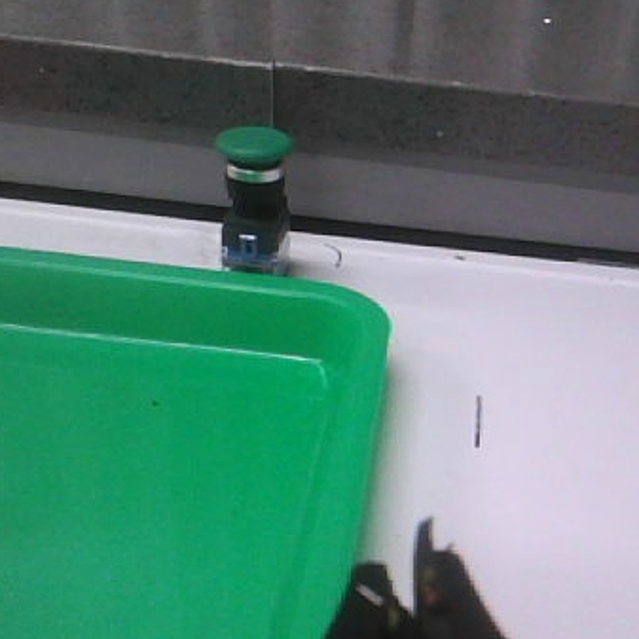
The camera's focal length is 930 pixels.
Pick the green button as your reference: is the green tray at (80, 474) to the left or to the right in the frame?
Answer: Left
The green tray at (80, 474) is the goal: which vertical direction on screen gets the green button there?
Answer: Down
